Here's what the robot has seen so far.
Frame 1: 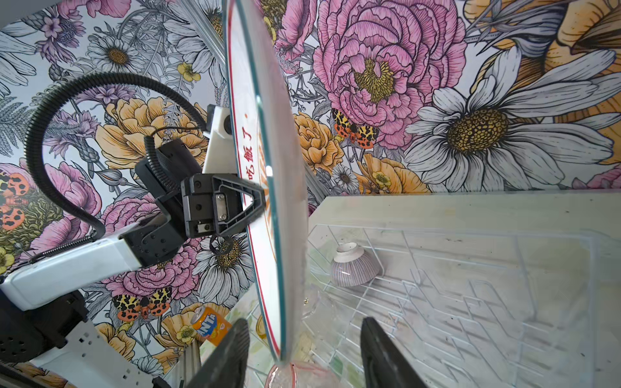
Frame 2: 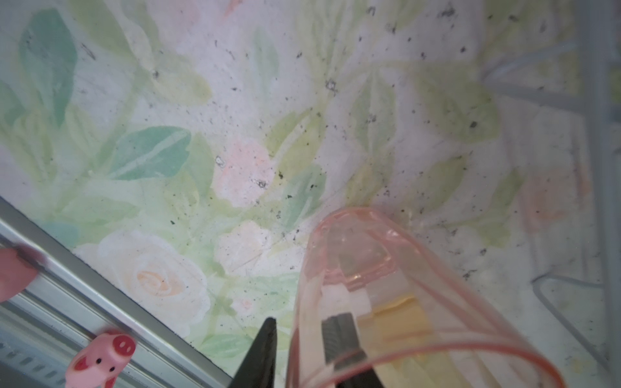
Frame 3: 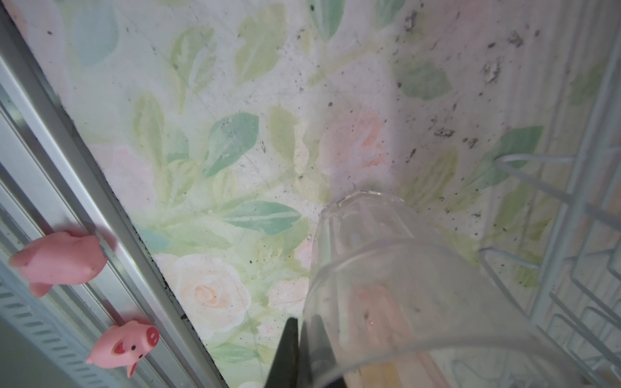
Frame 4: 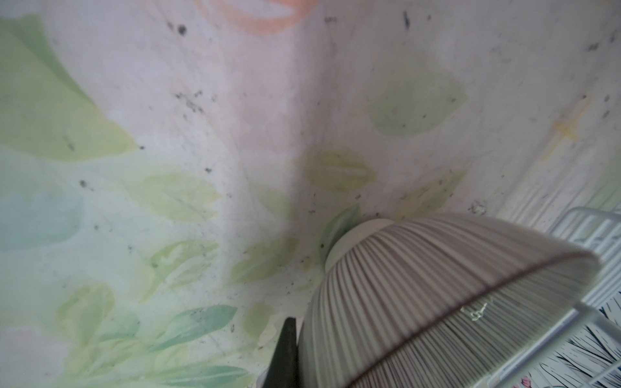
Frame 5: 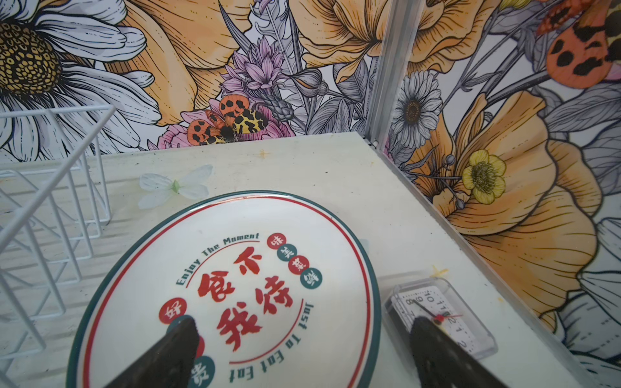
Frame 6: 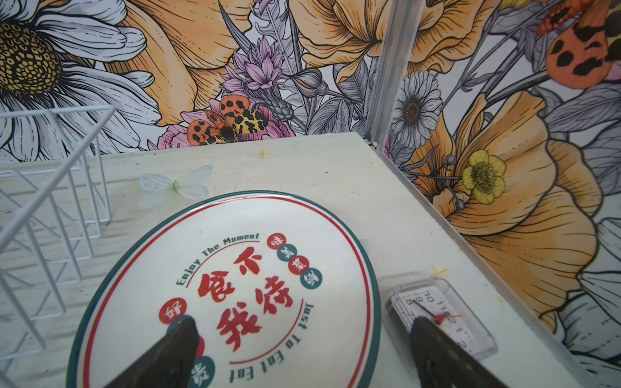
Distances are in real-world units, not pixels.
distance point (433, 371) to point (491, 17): 355 mm
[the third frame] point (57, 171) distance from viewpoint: 137 mm
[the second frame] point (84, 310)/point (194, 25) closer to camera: Point (194, 25)
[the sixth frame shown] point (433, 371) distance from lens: 78 mm
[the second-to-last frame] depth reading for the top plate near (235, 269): 187 mm
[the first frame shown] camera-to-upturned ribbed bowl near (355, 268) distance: 443 mm
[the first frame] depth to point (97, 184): 643 mm
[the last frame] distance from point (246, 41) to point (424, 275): 399 mm
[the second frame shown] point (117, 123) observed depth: 112 mm
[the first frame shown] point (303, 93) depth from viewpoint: 677 mm
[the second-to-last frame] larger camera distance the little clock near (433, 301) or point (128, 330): The little clock near (433, 301)
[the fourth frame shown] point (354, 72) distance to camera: 77 mm
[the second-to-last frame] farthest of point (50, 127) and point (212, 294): Point (50, 127)
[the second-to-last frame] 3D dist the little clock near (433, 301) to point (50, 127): 585 mm
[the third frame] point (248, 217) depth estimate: 155 mm
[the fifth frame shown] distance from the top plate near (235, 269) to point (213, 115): 318 mm
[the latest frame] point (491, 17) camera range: 252 mm
